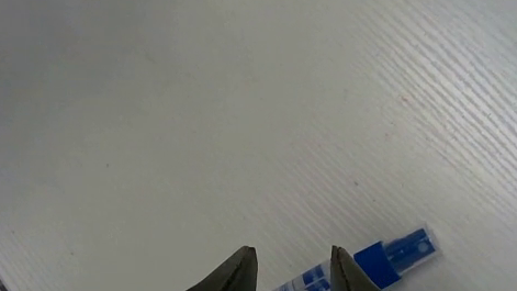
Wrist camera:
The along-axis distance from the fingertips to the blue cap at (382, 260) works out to 3cm.
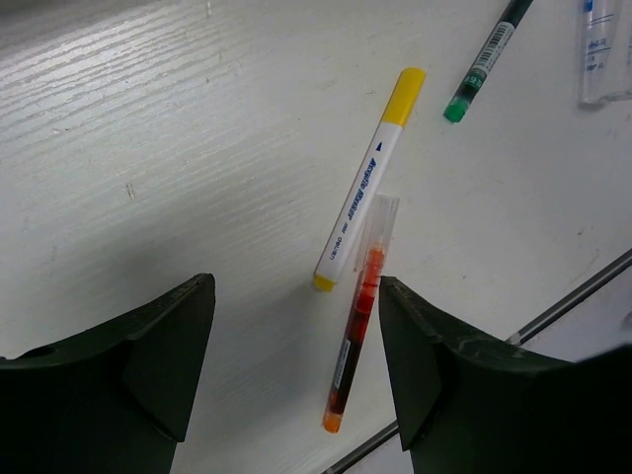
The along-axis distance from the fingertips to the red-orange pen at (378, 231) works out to 6cm.
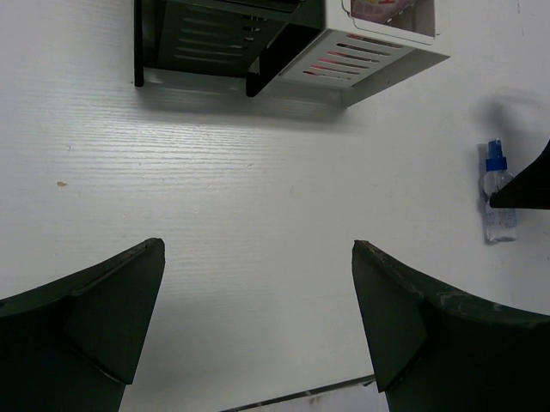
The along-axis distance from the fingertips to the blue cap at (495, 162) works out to 23cm.
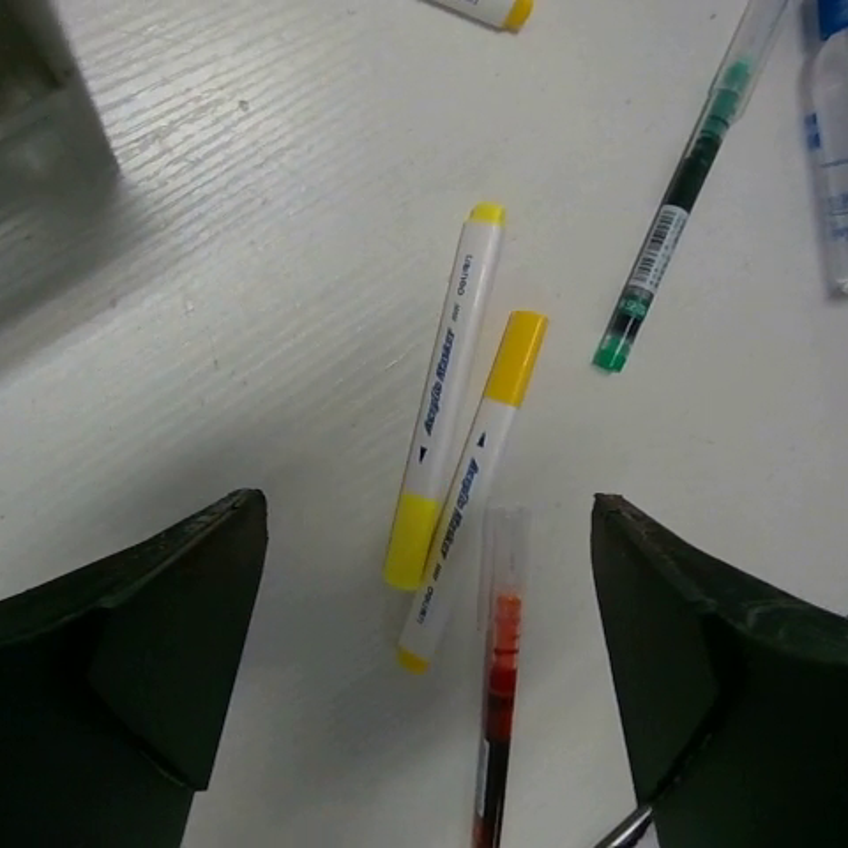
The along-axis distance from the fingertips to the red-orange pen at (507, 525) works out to 4cm.
